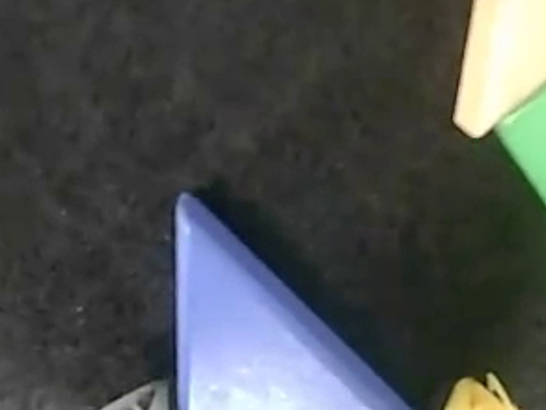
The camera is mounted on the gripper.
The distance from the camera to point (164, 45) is 4 inches.
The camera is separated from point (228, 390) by 4 inches.
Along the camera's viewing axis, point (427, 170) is 4 inches out.
